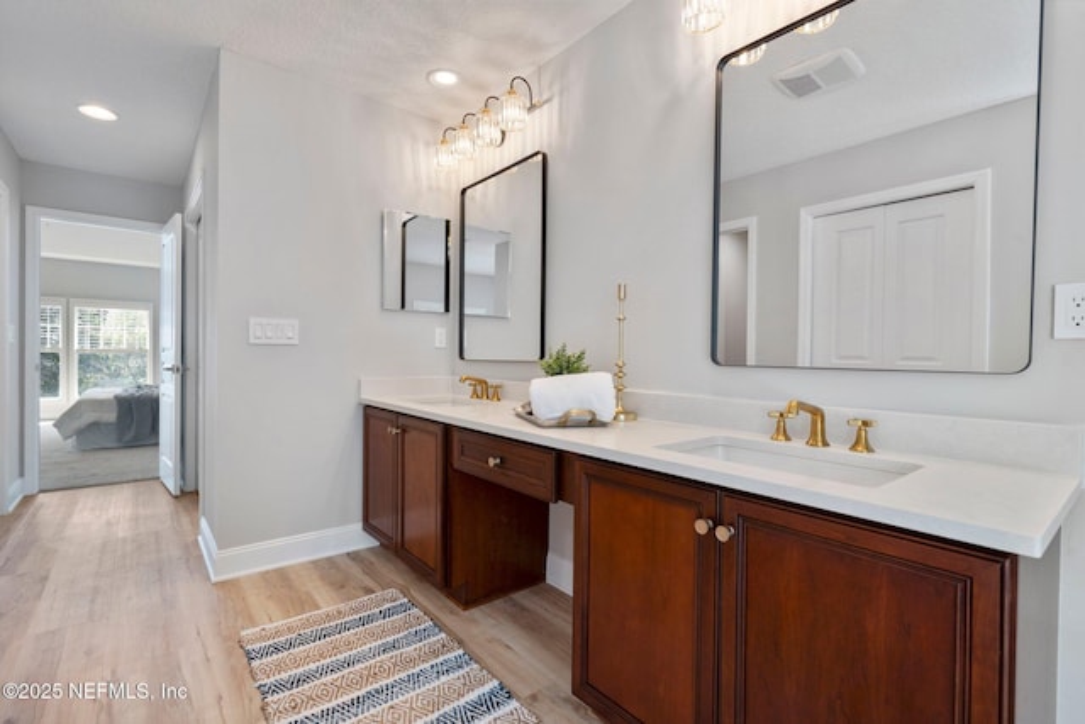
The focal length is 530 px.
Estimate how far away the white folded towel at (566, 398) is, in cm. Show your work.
Opposite edges: (529, 397), (616, 397)
Real size ≈ 28.1 cm
Apparent size = 616 - 529 = 87 px
Distance from the camera = focal length × real size / apparent size = 530 × 28.1 / 87 = 171.2 cm
